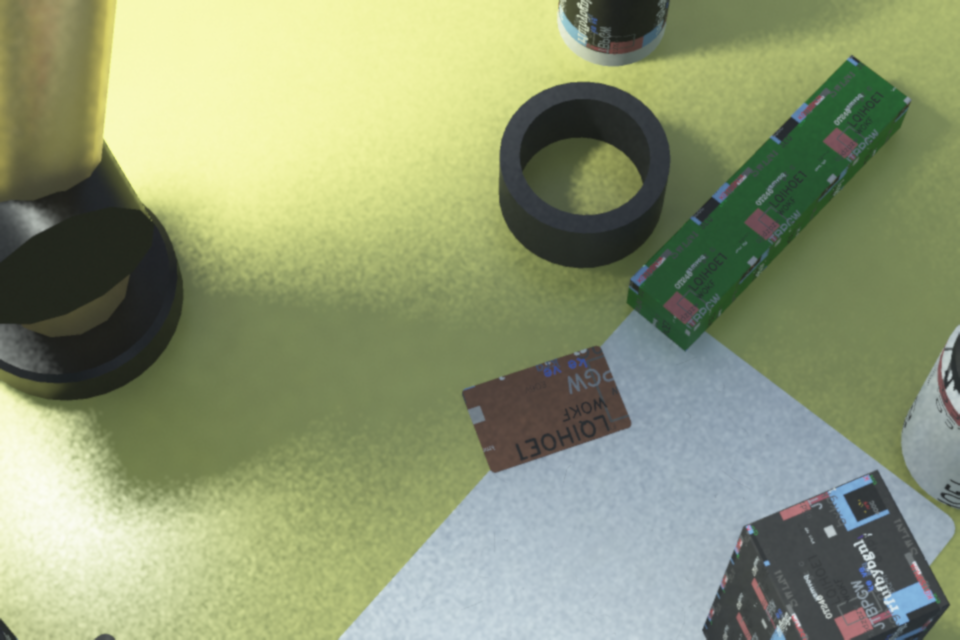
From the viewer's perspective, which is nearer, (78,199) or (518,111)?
(78,199)

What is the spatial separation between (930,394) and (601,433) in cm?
19.0

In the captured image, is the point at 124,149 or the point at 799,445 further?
the point at 124,149

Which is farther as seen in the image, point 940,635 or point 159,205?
point 159,205

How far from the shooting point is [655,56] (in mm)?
1259

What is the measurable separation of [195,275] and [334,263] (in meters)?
0.082

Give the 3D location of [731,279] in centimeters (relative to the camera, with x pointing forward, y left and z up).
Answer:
(115.9, -14.4, 2.3)

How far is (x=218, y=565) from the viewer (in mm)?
1130

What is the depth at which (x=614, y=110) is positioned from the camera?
1195 mm

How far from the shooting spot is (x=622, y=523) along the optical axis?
113.9 centimetres

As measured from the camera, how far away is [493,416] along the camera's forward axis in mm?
1163

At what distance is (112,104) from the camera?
4.086 ft

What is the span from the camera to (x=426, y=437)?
116.0 centimetres

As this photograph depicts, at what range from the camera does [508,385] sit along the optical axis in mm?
1171

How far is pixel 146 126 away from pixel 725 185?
1.161 ft

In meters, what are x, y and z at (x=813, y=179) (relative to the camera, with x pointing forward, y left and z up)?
(1.185, -0.195, 0.082)

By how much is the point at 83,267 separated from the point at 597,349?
30.6 cm

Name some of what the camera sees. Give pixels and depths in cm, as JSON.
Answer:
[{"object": "box", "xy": [767, 202], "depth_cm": 117.9}]
